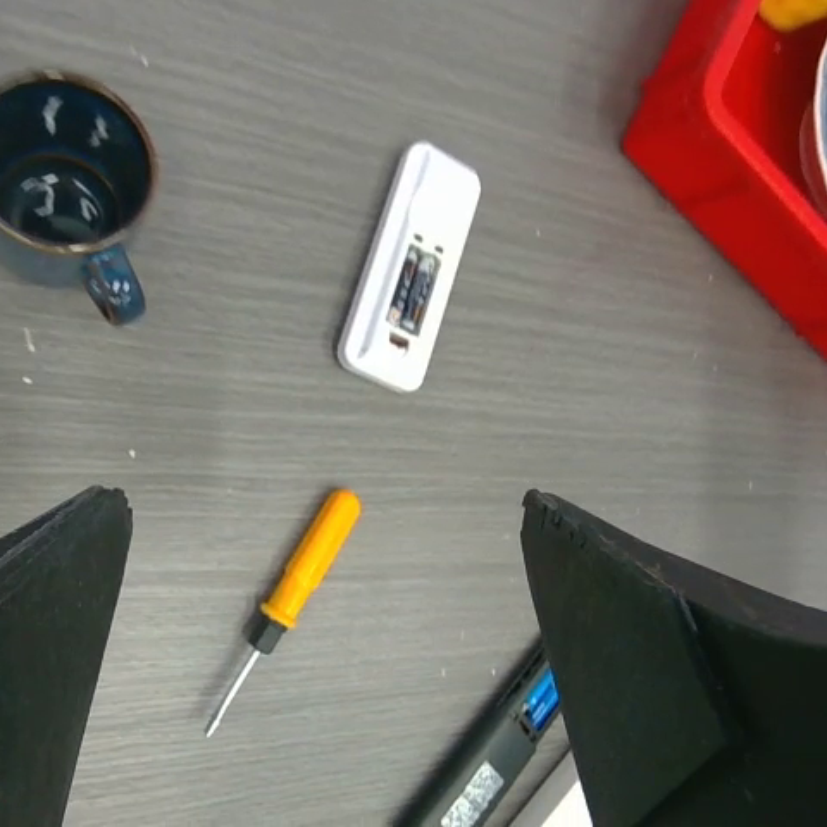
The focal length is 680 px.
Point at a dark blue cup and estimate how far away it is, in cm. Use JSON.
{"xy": [59, 154], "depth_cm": 26.4}
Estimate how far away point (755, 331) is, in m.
0.494
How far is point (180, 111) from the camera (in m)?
0.326
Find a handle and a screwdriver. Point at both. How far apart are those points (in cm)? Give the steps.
Handle: pixel (114, 288), depth ~ 24.5 cm
Screwdriver: pixel (340, 512), depth ~ 34.0 cm
Difference in the image plane ~ 12.5 cm
Depth difference = 34.0 - 24.5 = 9.5 cm
Distance = sqrt(difference in the image plane**2 + depth difference**2) = sqrt(12.5**2 + 9.5**2) = 15.7 cm
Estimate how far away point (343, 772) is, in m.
0.352
